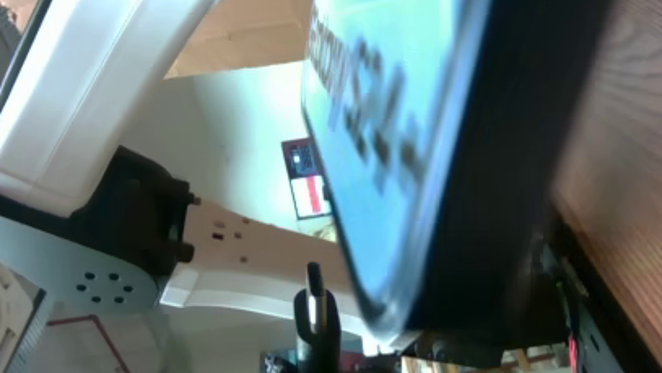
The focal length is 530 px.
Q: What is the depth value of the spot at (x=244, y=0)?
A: 83.2 cm
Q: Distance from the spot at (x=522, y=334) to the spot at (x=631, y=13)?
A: 25.4 cm
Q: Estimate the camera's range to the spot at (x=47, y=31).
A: 23.1 cm
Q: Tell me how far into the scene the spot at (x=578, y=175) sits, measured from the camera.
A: 46.4 cm
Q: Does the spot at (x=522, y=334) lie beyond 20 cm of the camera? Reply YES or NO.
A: YES
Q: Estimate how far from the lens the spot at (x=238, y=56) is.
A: 88.0 cm
